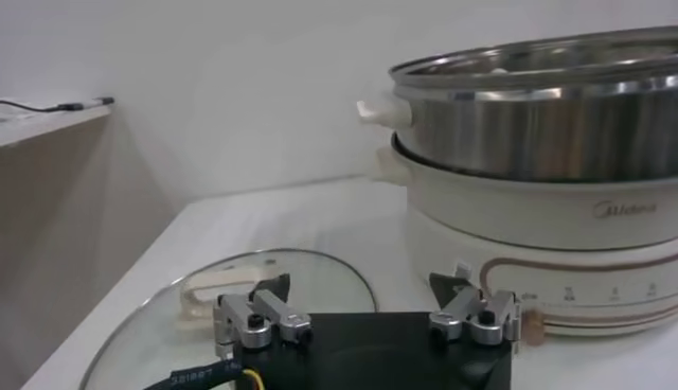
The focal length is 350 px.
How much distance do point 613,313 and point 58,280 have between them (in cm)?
97.9

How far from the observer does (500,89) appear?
226mm

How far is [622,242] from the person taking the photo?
246 millimetres

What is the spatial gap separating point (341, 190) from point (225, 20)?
34.9 cm

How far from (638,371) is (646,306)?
0.158 feet

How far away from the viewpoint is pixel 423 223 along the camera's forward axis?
342 mm

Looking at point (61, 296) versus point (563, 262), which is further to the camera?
point (61, 296)

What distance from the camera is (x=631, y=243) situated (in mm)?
246

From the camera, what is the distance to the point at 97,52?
59.3 cm

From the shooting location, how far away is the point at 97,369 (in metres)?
0.327

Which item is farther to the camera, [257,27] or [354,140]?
[354,140]

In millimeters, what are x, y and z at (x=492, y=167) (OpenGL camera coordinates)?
(109, 22, -253)

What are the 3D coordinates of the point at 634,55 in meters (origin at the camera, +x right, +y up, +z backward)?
(0.311, 0.152, -0.367)

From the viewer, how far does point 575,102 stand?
0.688 ft

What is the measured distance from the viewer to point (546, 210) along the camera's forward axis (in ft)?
0.811

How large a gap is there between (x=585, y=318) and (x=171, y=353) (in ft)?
1.199

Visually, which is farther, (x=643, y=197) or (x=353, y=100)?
(x=353, y=100)

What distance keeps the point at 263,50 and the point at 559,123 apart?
1.680 feet

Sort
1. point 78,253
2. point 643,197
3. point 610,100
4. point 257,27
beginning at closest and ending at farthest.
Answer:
1. point 610,100
2. point 643,197
3. point 257,27
4. point 78,253

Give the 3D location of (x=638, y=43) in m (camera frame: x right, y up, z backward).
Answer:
(0.314, 0.163, -0.365)

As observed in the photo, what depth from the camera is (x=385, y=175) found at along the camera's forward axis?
34.6 cm

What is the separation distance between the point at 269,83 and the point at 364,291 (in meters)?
0.420

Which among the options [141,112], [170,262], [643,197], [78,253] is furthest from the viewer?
[78,253]
